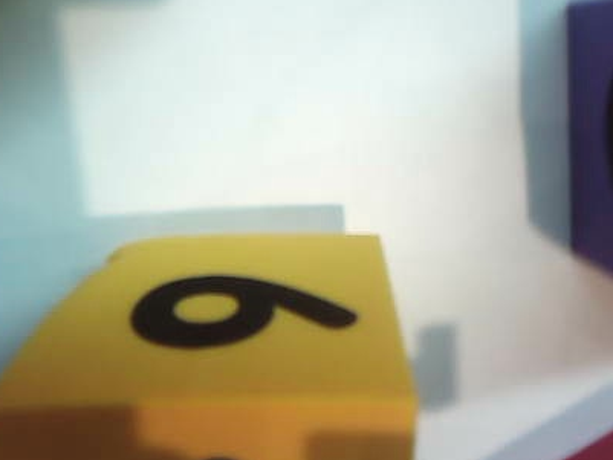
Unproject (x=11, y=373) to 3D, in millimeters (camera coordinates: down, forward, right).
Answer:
(17, 83, -35)

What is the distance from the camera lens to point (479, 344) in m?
0.149

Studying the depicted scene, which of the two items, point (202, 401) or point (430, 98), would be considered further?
point (430, 98)

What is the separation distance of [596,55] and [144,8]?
8.1cm

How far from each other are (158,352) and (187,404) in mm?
11

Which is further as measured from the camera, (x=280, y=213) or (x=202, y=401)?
(x=280, y=213)

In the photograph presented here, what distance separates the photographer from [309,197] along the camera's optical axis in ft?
0.447

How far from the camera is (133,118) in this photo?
0.420 feet

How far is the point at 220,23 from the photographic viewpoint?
4.96 inches

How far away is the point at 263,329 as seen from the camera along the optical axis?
0.090m

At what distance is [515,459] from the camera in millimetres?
156

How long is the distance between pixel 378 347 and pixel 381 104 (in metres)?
0.062

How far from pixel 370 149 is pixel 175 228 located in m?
0.041

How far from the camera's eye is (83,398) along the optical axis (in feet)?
0.255

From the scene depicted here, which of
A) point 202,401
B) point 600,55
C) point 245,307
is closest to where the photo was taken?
point 202,401

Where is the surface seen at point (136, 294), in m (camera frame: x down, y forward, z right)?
(0.010, 0.103, -0.025)

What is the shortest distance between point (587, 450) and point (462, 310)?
43 millimetres

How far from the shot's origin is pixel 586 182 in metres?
0.136

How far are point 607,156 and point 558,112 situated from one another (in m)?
0.017

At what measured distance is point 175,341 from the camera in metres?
0.088

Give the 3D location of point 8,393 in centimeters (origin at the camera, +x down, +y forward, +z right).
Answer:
(1.9, 7.9, -3.4)

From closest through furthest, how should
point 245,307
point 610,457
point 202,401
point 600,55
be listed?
1. point 202,401
2. point 245,307
3. point 600,55
4. point 610,457

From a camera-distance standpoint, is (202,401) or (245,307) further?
(245,307)
